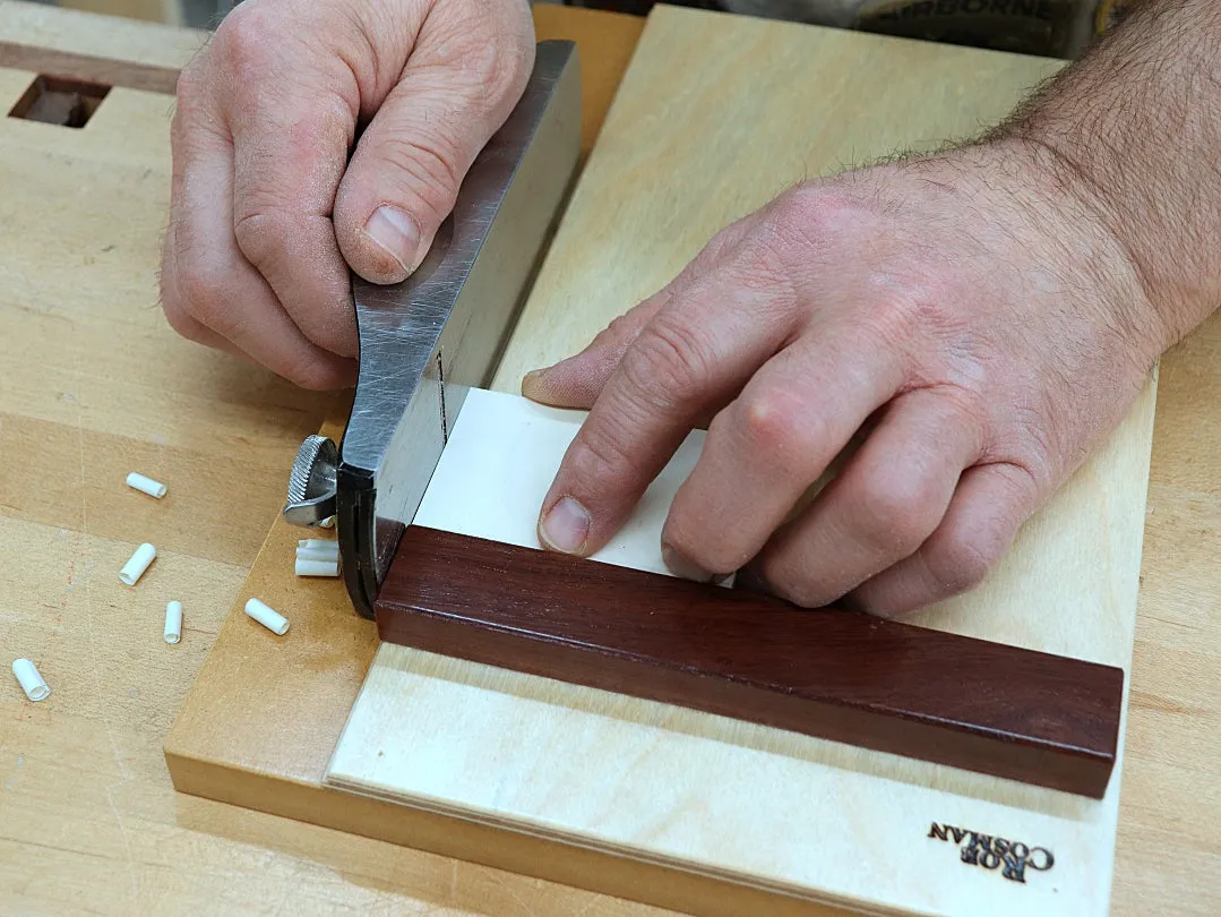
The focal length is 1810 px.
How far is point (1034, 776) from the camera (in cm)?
47.6
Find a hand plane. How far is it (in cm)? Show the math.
Position in the image: (439, 330)
Endpoints: (346, 589), (572, 46)
Size in pixels = sqrt((572 - 346)**2 + (589 - 46)**2) = 588 px
Real size ~ 17.0 cm
Depth = focal length * real size / size in pixels = 1810 * 17.0 / 588 = 52.3 cm
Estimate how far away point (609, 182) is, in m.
0.634
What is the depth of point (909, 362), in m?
0.490
